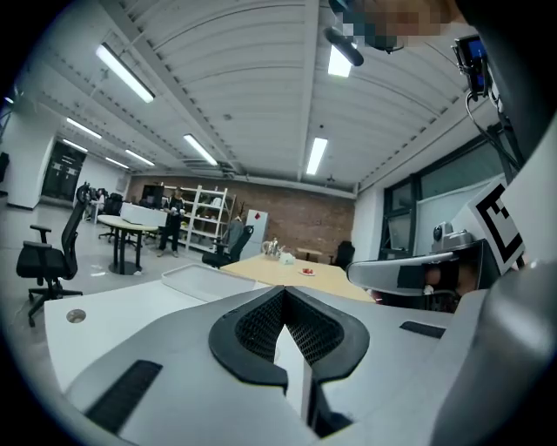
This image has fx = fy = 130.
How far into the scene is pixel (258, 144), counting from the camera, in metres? 2.666 metres.
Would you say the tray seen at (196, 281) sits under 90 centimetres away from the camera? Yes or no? Yes.
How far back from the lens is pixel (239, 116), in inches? 73.9 inches.
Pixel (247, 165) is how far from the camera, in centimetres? 385.9 centimetres.
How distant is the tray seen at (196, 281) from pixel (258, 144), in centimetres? 295.2 centimetres.
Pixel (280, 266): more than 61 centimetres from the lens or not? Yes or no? Yes.
